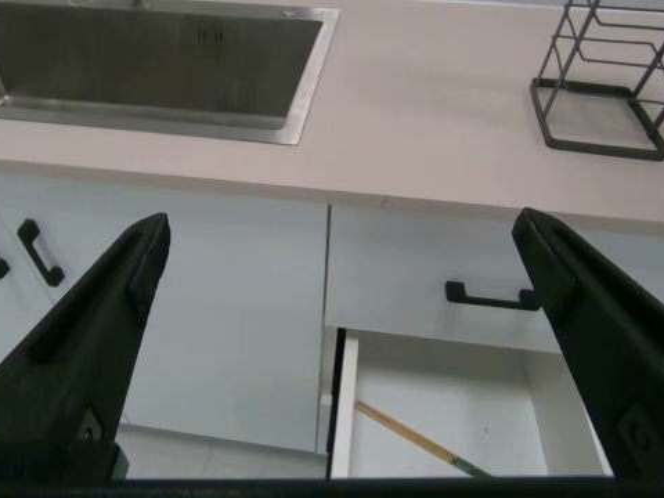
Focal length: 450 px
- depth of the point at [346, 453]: 539 mm
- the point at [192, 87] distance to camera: 855 mm
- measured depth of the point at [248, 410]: 792 mm
